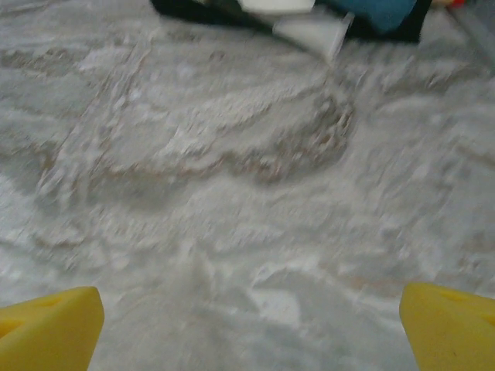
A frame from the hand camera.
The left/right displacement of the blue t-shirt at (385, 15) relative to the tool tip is 11.2 cm right.
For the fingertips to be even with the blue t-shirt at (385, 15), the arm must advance 21.1 cm.
